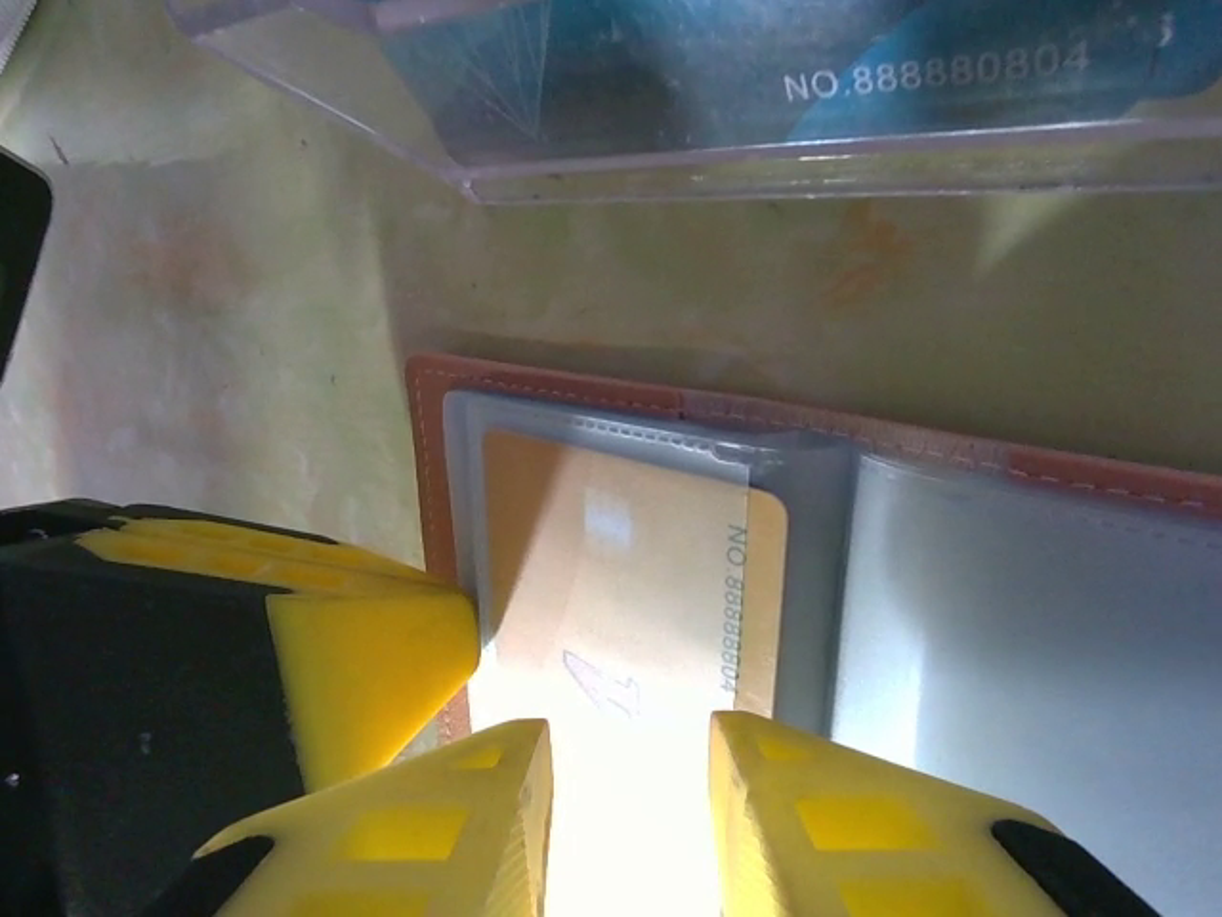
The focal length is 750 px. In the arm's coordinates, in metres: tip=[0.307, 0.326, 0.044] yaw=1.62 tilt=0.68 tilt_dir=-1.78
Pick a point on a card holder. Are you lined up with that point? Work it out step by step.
Card holder: at (1032, 631)
Where the gripper would land if lowered straight down: (697, 693)
Error right in the picture ≈ 0.039 m
Error up in the picture ≈ 0.020 m
Picture right, in the arm's axes = (cos(yaw), sin(yaw)) = (cos(1.62), sin(1.62)) = (-0.049, 0.999)
Picture up, in the arm's axes = (-sin(yaw), cos(yaw)) = (-0.999, -0.049)
Move = error right · picture right + error up · picture up = 0.039 · (-0.049, 0.999) + 0.020 · (-0.999, -0.049) = (-0.022, 0.038) m
Target = tip + move = (0.307, 0.326) + (-0.022, 0.038) = (0.285, 0.364) m
Distance to move = √((-0.022)² + 0.038²) = 0.044 m
Lined up (within 0.02 m)? 0.044 ≥ 0.02, so no
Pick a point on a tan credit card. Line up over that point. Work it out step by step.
Tan credit card: at (631, 574)
Where the gripper would land if lowered straight down: (697, 693)
Error right in the picture ≈ -0.011 m
Error up in the picture ≈ 0.016 m
Picture right, in the arm's axes = (cos(yaw), sin(yaw)) = (cos(1.62), sin(1.62)) = (-0.049, 0.999)
Picture up, in the arm's axes = (-sin(yaw), cos(yaw)) = (-0.999, -0.049)
Move = error right · picture right + error up · picture up = -0.011 · (-0.049, 0.999) + 0.016 · (-0.999, -0.049) = (-0.015, -0.012) m
Target = tip + move = (0.307, 0.326) + (-0.015, -0.012) = (0.292, 0.314) m
Distance to move = √((-0.015)² + (-0.012)²) = 0.019 m
Lined up before moving (within 0.02 m)? 0.019 < 0.02, so yes
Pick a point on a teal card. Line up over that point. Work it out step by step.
Teal card: at (917, 48)
Where the gripper would land if lowered straight down: (697, 693)
Error right in the picture ≈ 0.024 m
Error up in the picture ≈ 0.078 m
Picture right, in the arm's axes = (cos(yaw), sin(yaw)) = (cos(1.62), sin(1.62)) = (-0.049, 0.999)
Picture up, in the arm's axes = (-sin(yaw), cos(yaw)) = (-0.999, -0.049)
Move = error right · picture right + error up · picture up = 0.024 · (-0.049, 0.999) + 0.078 · (-0.999, -0.049) = (-0.079, 0.020) m
Target = tip + move = (0.307, 0.326) + (-0.079, 0.020) = (0.228, 0.346) m
Distance to move = √((-0.079)² + 0.020²) = 0.081 m
Lined up before moving (within 0.02 m)? 0.081 ≥ 0.02, so no
